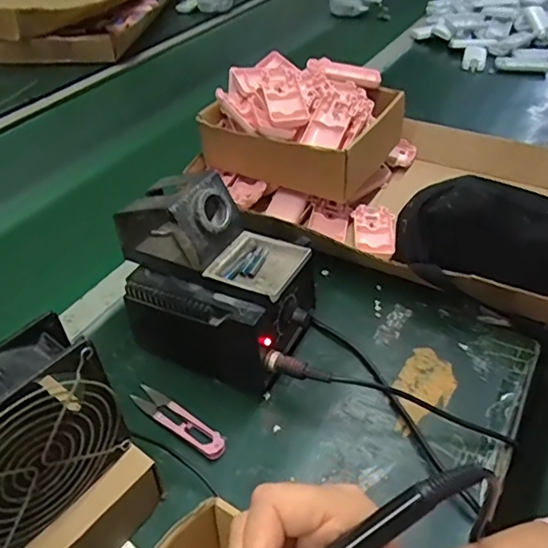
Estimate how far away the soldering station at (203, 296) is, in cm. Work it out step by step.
Edges: (215, 172), (215, 377)
Actual size ≈ 18.7 cm
Apparent size = 377 - 172 = 205 px
Focal length ≈ 540 px
Distance = focal length · actual size / apparent size = 540 · 18.7 / 205 = 49.3 cm
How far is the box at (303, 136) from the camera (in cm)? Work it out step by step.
Edges: (204, 108), (393, 149)
Actual size ≈ 25.0 cm
Apparent size = √((393 - 204)² + (149 - 108)²) = 193 px
Distance = focal length · actual size / apparent size = 540 · 25.0 / 193 = 69.9 cm
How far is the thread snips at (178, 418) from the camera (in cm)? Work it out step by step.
Edges: (131, 394), (219, 458)
Actual size ≈ 9.4 cm
Apparent size = √((219 - 131)² + (458 - 394)²) = 109 px
Distance = focal length · actual size / apparent size = 540 · 9.4 / 109 = 46.6 cm
